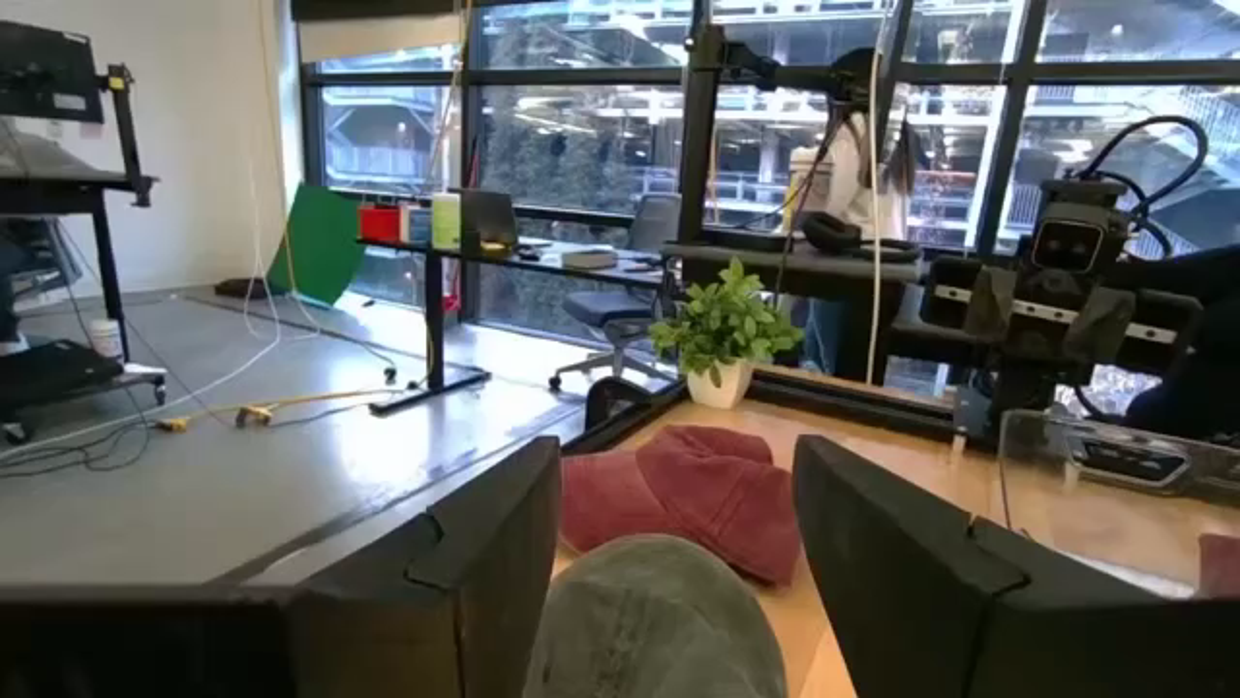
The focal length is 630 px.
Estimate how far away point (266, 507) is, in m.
2.012
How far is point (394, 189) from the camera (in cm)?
438.1
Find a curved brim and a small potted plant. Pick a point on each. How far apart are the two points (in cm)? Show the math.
Curved brim: at (613, 510), depth ≈ 45.5 cm
Small potted plant: at (729, 330), depth ≈ 73.1 cm
Offset across the image ≈ 19.2 cm
Depth offset = 73.1 - 45.5 = 27.6 cm
Straight-line distance = sqrt(offset across the image^2 + depth offset^2) = sqrt(19.2^2 + 27.6^2) = 33.6 cm
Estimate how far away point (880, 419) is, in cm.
75.8
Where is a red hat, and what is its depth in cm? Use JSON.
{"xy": [700, 487], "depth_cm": 46.0}
